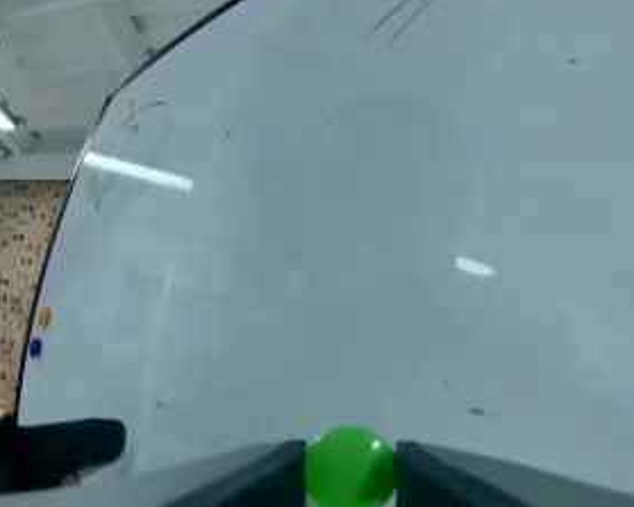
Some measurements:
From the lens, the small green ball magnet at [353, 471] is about 10cm away.
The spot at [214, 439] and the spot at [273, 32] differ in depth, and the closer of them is the spot at [214, 439].
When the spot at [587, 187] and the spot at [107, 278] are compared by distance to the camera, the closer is the spot at [587, 187].
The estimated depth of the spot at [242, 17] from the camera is 37cm.
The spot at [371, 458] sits 10cm from the camera.
